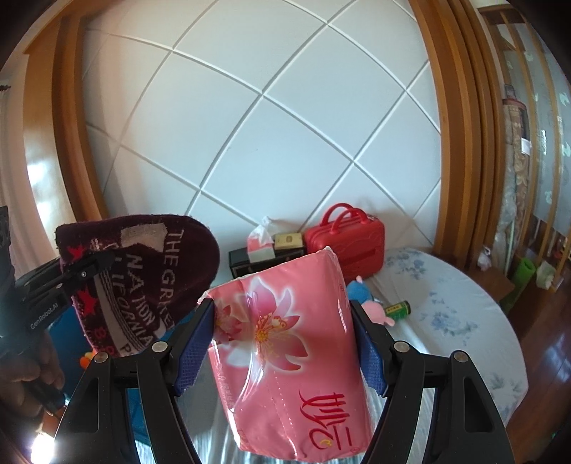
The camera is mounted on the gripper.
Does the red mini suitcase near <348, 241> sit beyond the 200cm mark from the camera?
Nope
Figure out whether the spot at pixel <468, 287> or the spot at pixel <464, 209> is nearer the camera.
The spot at pixel <468, 287>
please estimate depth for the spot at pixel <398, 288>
Approximately 75.0cm
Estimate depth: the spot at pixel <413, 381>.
Approximately 5.0cm
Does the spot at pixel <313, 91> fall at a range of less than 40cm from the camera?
Nope
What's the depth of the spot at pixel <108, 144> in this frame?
Approximately 63.6cm
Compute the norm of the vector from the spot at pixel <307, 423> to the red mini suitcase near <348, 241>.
Approximately 69.3cm
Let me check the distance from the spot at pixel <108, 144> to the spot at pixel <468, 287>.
Approximately 158.5cm
